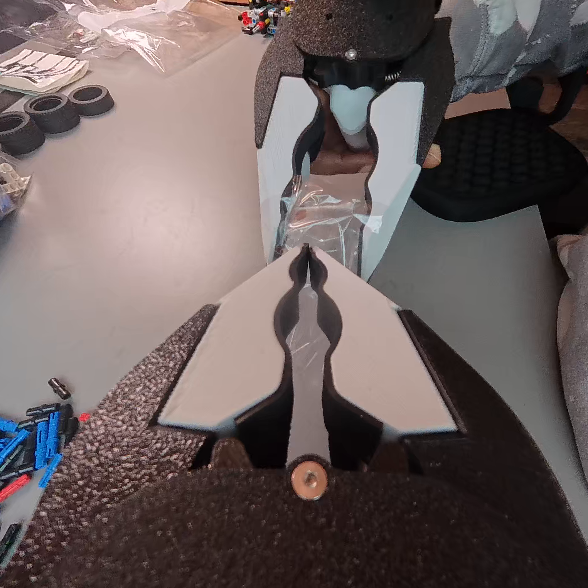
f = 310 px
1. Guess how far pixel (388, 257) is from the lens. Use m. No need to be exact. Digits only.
0.25
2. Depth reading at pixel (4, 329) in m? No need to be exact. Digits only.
0.23
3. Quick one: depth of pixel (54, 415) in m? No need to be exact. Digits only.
0.19
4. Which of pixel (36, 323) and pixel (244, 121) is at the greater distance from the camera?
pixel (244, 121)
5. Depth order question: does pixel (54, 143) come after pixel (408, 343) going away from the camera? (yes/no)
Yes.
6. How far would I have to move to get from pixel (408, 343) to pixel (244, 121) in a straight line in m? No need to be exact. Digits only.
0.35
